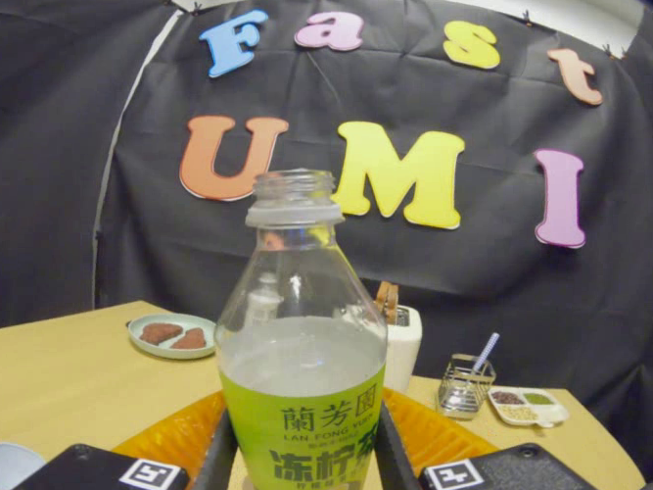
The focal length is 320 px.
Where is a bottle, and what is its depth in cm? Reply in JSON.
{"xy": [302, 325], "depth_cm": 9.9}
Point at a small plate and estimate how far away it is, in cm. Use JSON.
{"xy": [184, 320], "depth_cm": 71.6}
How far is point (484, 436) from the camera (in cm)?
36.5
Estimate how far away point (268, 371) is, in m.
0.10
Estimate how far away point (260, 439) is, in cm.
10.1
